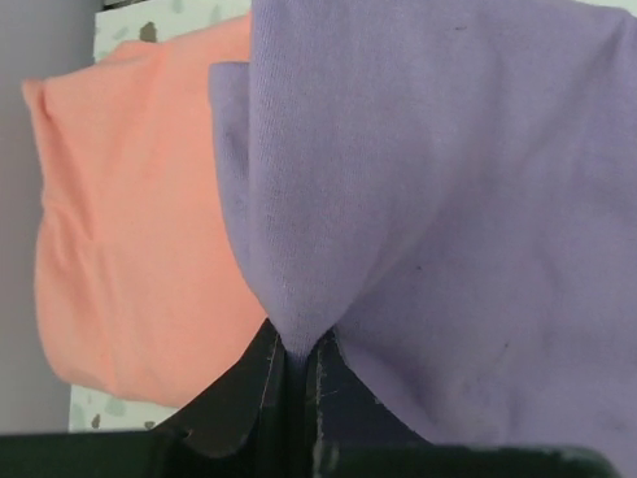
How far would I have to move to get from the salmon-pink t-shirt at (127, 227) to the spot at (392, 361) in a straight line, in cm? 23.6 centimetres
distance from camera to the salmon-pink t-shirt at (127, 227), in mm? 331 millimetres
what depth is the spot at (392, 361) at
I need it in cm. 15.0 centimetres
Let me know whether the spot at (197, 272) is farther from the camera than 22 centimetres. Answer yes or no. yes
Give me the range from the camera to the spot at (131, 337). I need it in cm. 31.9 centimetres
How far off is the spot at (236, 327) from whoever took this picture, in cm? 28.0 centimetres
